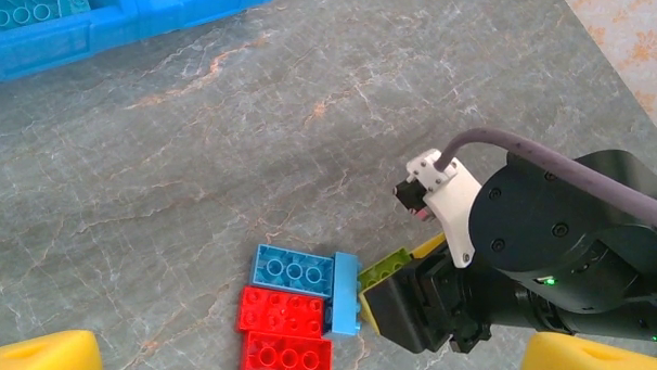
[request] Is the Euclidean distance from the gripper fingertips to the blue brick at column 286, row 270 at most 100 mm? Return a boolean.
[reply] False
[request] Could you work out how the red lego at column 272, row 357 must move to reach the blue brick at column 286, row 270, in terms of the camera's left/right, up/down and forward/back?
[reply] Right: 9 mm; up: 57 mm; forward: 27 mm
